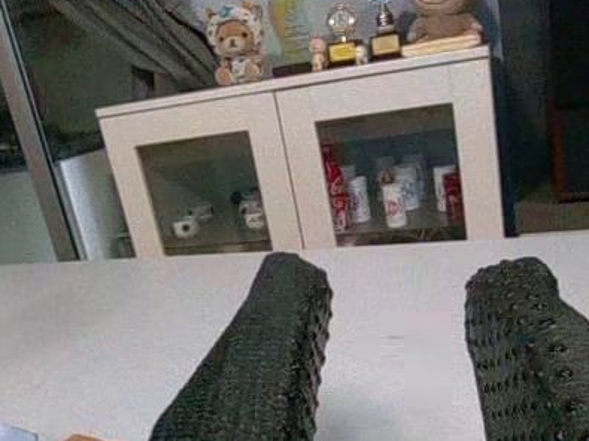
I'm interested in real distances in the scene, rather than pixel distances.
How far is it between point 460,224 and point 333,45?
475mm

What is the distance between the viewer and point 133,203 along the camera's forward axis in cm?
122.8

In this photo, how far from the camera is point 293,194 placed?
111.3 cm

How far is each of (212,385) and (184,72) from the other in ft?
4.752

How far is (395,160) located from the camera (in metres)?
1.096

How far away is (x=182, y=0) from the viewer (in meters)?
1.443

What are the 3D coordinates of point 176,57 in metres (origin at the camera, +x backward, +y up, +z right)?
(-1.446, 0.377, -0.269)

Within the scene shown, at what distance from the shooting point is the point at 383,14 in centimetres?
123.9

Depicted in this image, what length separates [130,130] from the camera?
118.2cm

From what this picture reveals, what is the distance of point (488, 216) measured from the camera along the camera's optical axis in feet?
3.285

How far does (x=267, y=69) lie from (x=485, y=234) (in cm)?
61.3

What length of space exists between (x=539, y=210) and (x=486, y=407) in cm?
97.6

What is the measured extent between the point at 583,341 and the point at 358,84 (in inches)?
38.46

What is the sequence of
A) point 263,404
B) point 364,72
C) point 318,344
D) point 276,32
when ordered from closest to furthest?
point 263,404
point 318,344
point 364,72
point 276,32

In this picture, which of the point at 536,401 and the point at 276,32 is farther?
the point at 276,32

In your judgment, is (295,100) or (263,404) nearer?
(263,404)

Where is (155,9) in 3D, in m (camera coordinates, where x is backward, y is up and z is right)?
(-1.395, 0.468, -0.305)

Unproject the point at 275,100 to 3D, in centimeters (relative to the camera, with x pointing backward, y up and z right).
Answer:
(-107.1, 20.8, -3.2)

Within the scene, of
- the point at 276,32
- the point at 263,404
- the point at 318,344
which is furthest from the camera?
the point at 276,32

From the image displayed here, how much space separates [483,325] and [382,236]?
1.030 m

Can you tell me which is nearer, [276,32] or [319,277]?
[319,277]

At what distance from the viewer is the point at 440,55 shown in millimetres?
958

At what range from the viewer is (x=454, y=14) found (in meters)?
1.173
